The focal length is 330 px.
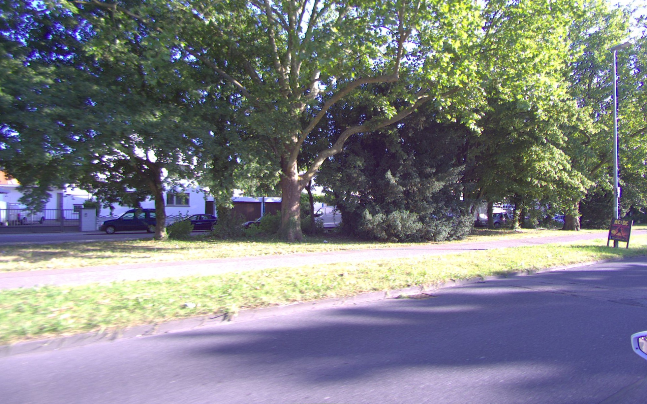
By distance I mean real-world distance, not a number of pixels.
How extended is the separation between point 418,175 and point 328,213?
7.48m

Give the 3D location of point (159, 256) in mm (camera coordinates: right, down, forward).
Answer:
(-5221, 1562, 10431)

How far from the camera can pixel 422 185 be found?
639 inches

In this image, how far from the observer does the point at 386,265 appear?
863cm

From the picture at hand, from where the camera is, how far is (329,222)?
76.8ft

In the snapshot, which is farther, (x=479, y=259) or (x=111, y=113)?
(x=111, y=113)

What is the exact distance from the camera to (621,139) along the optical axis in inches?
1048

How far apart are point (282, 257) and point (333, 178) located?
716 cm

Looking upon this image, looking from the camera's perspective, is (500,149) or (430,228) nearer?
(430,228)

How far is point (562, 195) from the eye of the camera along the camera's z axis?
26.7 meters

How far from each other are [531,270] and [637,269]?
3.03 m

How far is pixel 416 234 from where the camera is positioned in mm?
16224

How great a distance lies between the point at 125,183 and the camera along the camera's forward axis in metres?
14.5

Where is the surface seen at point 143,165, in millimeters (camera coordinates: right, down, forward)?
(-8508, -1762, 15491)

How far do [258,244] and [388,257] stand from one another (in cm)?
589

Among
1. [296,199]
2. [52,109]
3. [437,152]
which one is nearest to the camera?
[52,109]

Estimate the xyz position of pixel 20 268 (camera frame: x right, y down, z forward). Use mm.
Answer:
(-7647, 1550, 8303)

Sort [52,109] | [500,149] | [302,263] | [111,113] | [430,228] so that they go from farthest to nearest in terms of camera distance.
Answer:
[500,149]
[430,228]
[111,113]
[52,109]
[302,263]

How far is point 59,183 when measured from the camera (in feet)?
35.9

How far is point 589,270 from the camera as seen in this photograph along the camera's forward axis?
9.05 m

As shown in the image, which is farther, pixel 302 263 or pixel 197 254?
pixel 197 254

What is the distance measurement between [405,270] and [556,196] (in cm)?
2463

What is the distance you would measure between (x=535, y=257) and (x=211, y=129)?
39.1 feet
